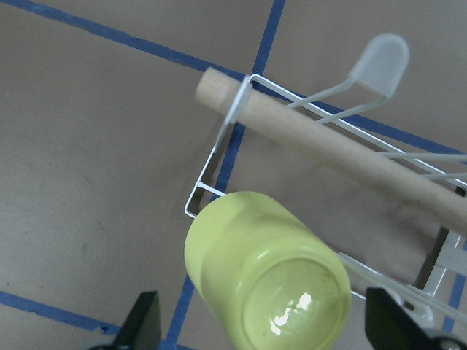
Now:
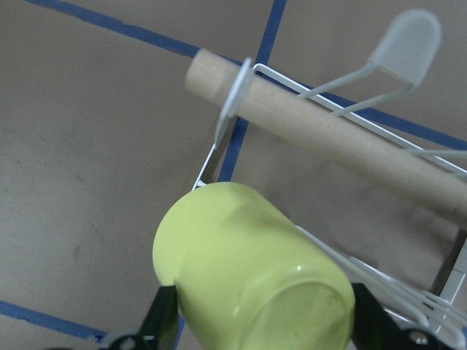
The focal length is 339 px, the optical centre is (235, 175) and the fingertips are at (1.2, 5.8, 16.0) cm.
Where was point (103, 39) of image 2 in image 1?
[110, 51]
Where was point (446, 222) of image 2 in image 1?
[428, 219]
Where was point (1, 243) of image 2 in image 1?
[13, 240]
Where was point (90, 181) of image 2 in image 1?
[98, 182]
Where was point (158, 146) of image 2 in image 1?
[161, 149]
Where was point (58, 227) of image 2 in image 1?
[67, 225]
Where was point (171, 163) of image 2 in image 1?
[174, 165]
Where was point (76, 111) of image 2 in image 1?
[85, 117]
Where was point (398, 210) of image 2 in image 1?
[383, 210]
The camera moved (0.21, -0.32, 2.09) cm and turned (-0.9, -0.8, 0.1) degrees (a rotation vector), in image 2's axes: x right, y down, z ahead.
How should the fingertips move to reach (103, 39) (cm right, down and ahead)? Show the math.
In image 1: (110, 51)
Lens distortion: small, but the parallax is too slight for a reliable depth
Depth by eye ≈ 26.6 cm
Right of the camera = (x − centre x) × depth ÷ focal length = (103 − 235) × 26.6 ÷ 339 = -10.4 cm
Down from the camera = (y − centre y) × depth ÷ focal length = (39 − 175) × 26.6 ÷ 339 = -10.7 cm
Offset = (right, down, depth) − fingertips = (-10.4, -10.7, 26.6) − (1.2, 5.8, 16.0) = (-11.6, -16.5, 10.6) cm
Between the fingers? no
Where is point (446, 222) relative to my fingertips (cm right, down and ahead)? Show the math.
In image 1: (428, 219)
Lens distortion: small, but the parallax is too slight for a reliable depth
Depth by eye ≈ 28.2 cm
Right of the camera = (x − centre x) × depth ÷ focal length = (446 − 235) × 28.2 ÷ 339 = 17.6 cm
Down from the camera = (y − centre y) × depth ÷ focal length = (222 − 175) × 28.2 ÷ 339 = 3.9 cm
Offset = (right, down, depth) − fingertips = (17.6, 3.9, 28.2) − (1.2, 5.8, 16.0) = (16.4, -1.9, 12.2) cm
Between the fingers? no
